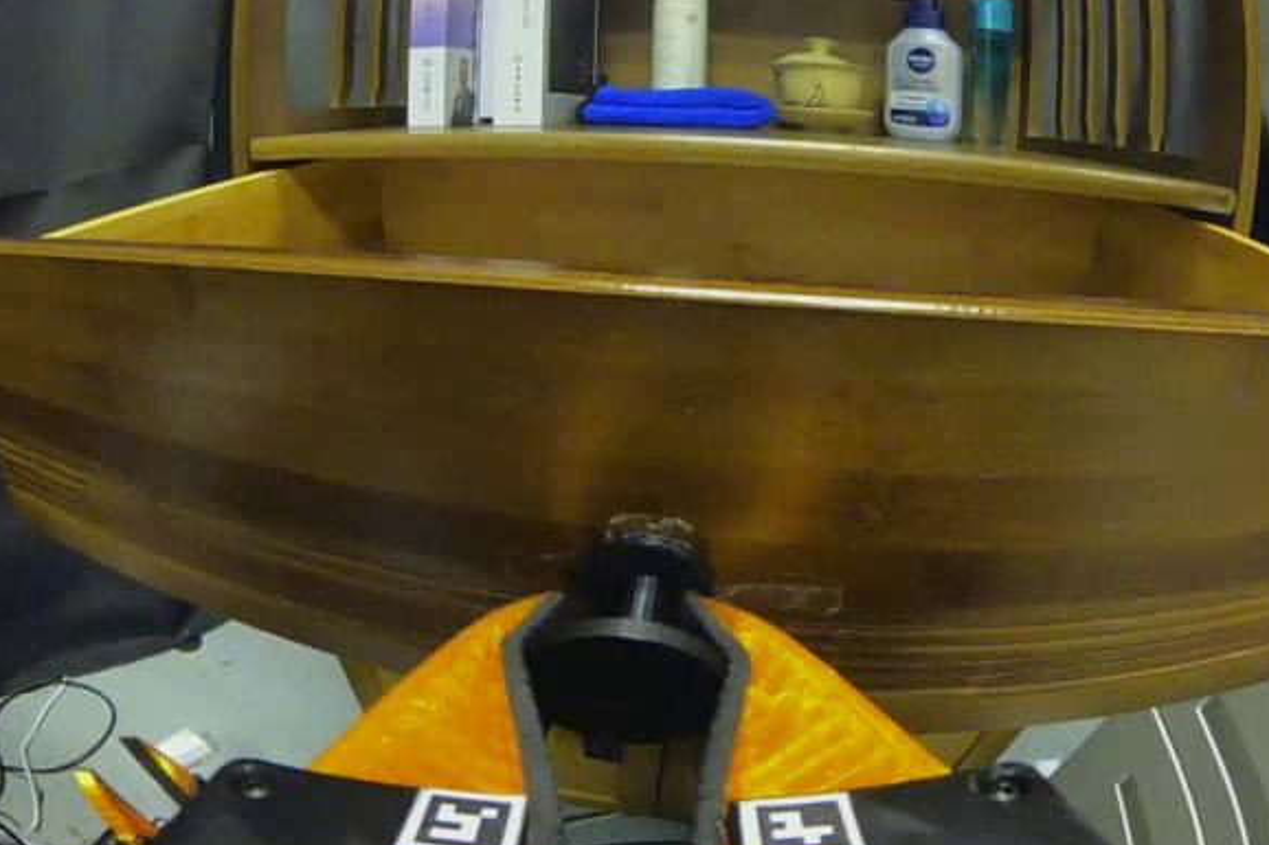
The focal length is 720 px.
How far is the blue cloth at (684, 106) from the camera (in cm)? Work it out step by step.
True span ~ 13.4 cm
Edges: (585, 104), (774, 109)
Apparent span = sqrt((774 - 585)**2 + (109 - 104)**2) = 189 px
Distance = focal length * true span / apparent span = 720 * 13.4 / 189 = 51.0 cm
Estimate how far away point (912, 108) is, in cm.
52.2
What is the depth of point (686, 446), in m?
0.139
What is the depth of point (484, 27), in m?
0.480
